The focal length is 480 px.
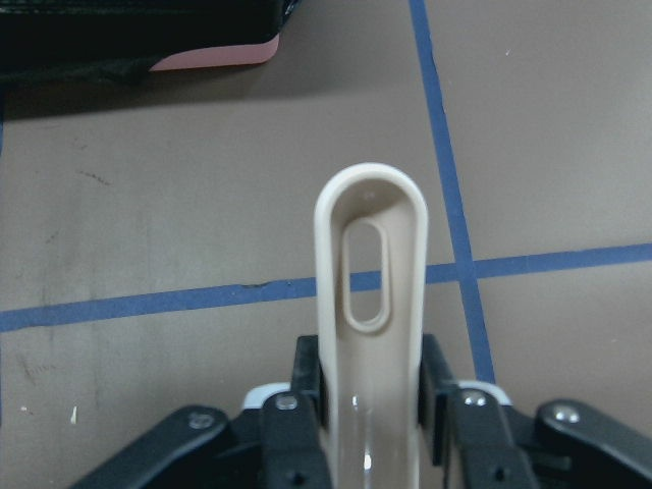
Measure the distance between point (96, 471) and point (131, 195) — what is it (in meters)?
0.183

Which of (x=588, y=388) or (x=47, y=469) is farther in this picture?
(x=588, y=388)

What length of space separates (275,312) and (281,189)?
0.065 meters

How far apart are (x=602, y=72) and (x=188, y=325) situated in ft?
0.914

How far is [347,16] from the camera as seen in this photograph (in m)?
0.281

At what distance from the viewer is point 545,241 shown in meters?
0.259

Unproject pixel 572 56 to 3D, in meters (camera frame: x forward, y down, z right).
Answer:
(0.286, -0.113, 0.144)

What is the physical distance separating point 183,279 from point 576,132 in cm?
23.4

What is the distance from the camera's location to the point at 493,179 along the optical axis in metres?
0.265

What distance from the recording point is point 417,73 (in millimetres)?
276

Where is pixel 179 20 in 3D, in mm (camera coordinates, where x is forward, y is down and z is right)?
(220, -103, -71)

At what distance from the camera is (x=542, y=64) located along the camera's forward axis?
0.284 metres

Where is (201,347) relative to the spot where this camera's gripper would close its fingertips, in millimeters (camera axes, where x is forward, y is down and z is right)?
(74, 13, -76)

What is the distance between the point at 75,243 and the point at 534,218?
9.51 inches

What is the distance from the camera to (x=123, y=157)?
0.251 m

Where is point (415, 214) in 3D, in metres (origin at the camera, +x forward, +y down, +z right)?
(0.138, -0.008, 0.024)

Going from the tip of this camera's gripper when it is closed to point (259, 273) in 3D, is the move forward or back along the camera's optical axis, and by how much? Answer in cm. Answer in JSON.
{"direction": "forward", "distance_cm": 8.4}

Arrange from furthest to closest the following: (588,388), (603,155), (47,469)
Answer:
(603,155) > (588,388) > (47,469)

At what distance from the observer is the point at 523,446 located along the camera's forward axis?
8.4 centimetres

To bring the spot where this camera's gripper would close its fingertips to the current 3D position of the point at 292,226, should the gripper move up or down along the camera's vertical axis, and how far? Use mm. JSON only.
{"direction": "up", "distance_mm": 47}

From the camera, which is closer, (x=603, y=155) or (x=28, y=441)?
(x=28, y=441)

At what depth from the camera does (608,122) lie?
27.8 cm

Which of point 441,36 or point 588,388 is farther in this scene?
point 441,36

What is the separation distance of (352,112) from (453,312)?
0.401 feet

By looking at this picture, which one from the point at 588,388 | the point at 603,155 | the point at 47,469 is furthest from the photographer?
the point at 603,155

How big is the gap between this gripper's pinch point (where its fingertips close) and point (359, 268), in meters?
0.092

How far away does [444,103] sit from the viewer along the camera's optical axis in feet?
0.895
